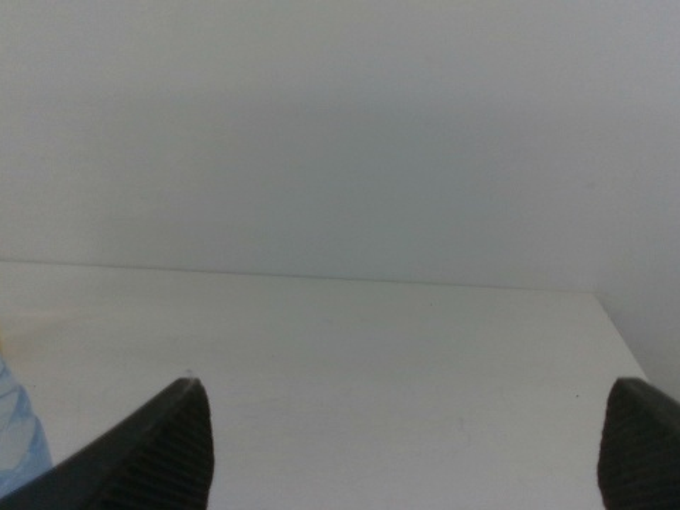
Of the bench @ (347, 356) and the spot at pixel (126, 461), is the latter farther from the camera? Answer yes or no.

no

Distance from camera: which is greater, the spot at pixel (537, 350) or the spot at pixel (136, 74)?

the spot at pixel (136, 74)

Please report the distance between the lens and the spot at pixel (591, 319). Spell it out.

fifty-nine centimetres

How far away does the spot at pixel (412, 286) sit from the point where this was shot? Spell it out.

sixty-six centimetres

